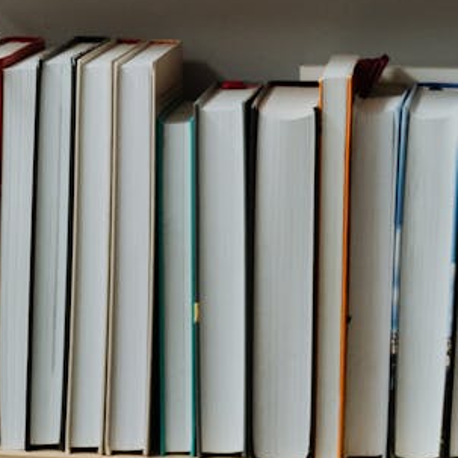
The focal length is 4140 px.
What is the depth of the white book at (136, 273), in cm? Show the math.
Edges: (151, 45), (125, 453)
Physical size ≈ 24.2 cm
Apparent size = sqrt((151 - 125)^2 + (453 - 45)^2) = 409 px
Distance from the camera = focal length * physical size / apparent size = 4140 * 24.2 / 409 = 245.0 cm
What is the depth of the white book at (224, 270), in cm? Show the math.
Edges: (228, 86), (217, 456)
Physical size ≈ 21.9 cm
Apparent size = sqrt((228 - 217)^2 + (456 - 86)^2) = 370 px
Distance from the camera = focal length * physical size / apparent size = 4140 * 21.9 / 370 = 245.0 cm
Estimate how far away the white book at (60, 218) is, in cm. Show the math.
Edges: (73, 43), (31, 448)
Physical size ≈ 24.2 cm
Apparent size = sqrt((73 - 31)^2 + (448 - 43)^2) = 407 px
Distance from the camera = focal length * physical size / apparent size = 4140 * 24.2 / 407 = 246.2 cm
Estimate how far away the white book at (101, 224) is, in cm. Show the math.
Edges: (112, 48), (73, 451)
Physical size ≈ 24.1 cm
Apparent size = sqrt((112 - 73)^2 + (451 - 48)^2) = 405 px
Distance from the camera = focal length * physical size / apparent size = 4140 * 24.1 / 405 = 246.4 cm
